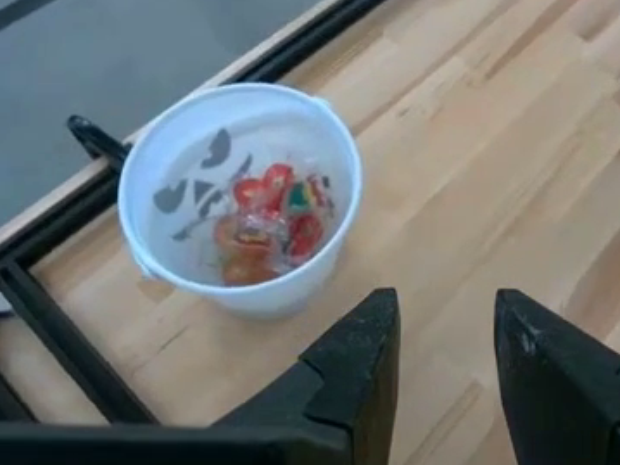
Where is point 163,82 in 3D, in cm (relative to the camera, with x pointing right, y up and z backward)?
(-40.6, 42.6, -165.2)

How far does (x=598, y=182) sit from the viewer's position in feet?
1.503

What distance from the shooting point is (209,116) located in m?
0.400

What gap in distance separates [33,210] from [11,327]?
0.308ft

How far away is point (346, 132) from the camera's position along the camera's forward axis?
1.178 feet

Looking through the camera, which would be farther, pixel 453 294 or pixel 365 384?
pixel 453 294

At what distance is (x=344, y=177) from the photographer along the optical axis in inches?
15.08

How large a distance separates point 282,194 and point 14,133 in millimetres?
1432

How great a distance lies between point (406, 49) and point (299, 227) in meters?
0.230

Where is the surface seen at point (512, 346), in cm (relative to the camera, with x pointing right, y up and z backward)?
(3.3, -1.9, -8.8)

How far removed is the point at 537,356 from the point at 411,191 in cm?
40.2

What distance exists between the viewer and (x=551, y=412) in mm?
72

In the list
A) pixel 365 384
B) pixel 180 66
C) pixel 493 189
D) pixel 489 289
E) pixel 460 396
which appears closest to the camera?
pixel 365 384

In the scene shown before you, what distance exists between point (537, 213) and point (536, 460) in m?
0.408

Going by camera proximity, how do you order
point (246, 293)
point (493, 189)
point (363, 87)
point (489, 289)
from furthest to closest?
point (363, 87)
point (493, 189)
point (489, 289)
point (246, 293)

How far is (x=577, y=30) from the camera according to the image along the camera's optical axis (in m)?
0.530

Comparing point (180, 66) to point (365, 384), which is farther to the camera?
point (180, 66)

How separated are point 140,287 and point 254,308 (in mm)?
113

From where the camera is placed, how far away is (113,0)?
70.96 inches

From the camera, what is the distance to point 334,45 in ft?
1.780

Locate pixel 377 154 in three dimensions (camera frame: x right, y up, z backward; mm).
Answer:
(60, 68, -488)

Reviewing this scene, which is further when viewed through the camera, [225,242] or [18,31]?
[18,31]

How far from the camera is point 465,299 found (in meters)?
0.428
